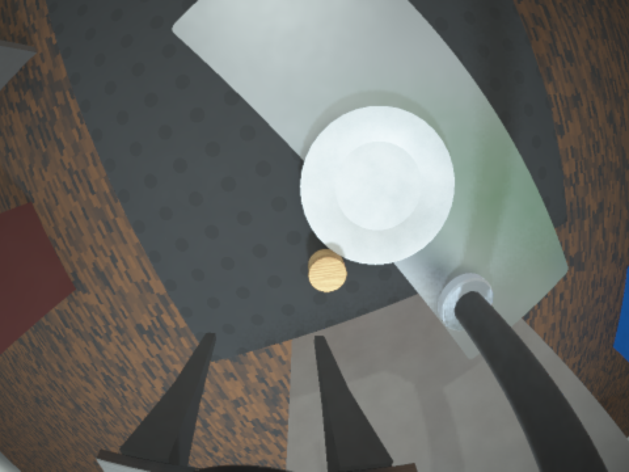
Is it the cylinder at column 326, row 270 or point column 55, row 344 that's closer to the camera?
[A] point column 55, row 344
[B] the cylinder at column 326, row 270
B

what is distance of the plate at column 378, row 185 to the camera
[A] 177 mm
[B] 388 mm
B

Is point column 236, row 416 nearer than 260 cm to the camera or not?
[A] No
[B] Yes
B

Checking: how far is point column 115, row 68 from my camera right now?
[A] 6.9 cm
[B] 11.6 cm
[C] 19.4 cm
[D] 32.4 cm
D

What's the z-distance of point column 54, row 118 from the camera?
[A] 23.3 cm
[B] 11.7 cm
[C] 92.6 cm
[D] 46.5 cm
C

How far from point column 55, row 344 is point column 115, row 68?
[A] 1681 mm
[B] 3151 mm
A

